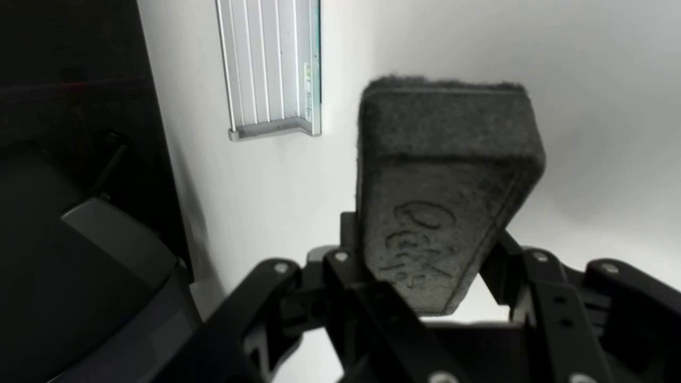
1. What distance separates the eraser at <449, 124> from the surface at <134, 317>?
116.1 cm
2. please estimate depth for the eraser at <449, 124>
10.1 cm
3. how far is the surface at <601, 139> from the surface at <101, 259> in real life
106.2 cm
